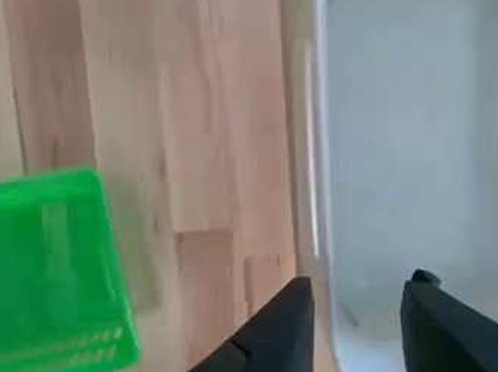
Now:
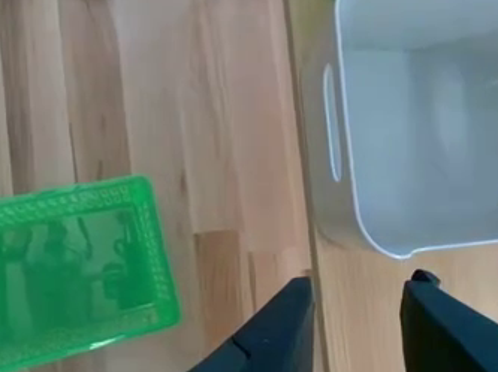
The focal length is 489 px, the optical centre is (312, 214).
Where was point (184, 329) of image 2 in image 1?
[161, 349]
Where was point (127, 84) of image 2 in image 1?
[89, 32]
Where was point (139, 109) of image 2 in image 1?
[105, 67]
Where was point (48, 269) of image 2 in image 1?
out of view
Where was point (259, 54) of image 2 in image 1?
out of view
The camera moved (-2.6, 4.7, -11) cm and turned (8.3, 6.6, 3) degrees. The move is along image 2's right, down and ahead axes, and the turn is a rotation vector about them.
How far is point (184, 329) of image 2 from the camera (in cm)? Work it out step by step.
Same point in image 1: (161, 349)
Lens distortion: small
Without the rotation = (161, 349) rotated by (-8.3, -6.6, -3) degrees = (96, 447)
Shift in y = 447 − 329 = 118 px
Pixels from centre = 447 − 214 = 233 px
Depth = (focal length × move down − pixels from centre × move ahead) ÷ shift = (489 × 4.7 − 233 × (-11)) ÷ 118 = (2298.3 − (-2563)) ÷ 118 = 4861.3 ÷ 118 = 41.2 cm
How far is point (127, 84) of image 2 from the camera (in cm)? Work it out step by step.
Same point in image 1: (89, 32)
Lens distortion: small
Without the rotation = (89, 32) rotated by (-8.3, -6.6, -3) degrees = (20, 114)
Shift in x = 20 − 127 = -107 px
Pixels from centre = 20 − 312 = -292 px
Depth = (focal length × move right − pixels from centre × move ahead) ÷ shift = (489 × (-2.6) − (-292) × (-11)) ÷ (-107) = (-1271.4 − 3212) ÷ (-107) = -4483.4 ÷ (-107) = 41.9 cm
